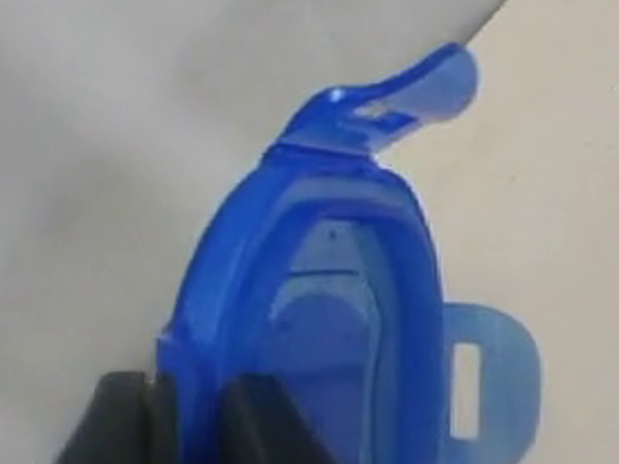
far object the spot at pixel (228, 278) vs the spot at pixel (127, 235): the spot at pixel (127, 235)
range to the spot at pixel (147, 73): 467 millimeters
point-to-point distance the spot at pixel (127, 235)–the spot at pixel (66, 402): 82 millimeters
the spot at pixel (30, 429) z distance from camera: 491 millimeters
